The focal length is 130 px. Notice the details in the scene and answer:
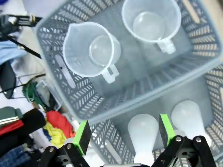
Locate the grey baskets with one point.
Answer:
(49, 45)

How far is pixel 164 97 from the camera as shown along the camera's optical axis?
30.7 centimetres

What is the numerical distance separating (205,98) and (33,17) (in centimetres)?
96.1

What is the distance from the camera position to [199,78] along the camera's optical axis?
0.275 m

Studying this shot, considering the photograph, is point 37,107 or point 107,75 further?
point 37,107

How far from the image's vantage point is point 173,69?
0.239m

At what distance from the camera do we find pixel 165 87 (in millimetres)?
184

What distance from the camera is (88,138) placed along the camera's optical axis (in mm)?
131

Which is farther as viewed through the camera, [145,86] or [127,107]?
[145,86]

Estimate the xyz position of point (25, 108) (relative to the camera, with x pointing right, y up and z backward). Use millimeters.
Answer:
(-1290, -350, -1550)

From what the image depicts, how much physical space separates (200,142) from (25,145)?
1.230 metres

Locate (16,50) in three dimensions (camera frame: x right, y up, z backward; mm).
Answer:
(-1136, 424, -1158)

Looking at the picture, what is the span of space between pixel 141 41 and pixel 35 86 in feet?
4.747

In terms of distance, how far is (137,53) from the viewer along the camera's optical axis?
0.299 m

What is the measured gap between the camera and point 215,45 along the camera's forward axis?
0.161m

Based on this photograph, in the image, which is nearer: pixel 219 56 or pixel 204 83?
pixel 219 56

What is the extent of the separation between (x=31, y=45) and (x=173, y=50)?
1.732 m

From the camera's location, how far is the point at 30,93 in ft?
4.258
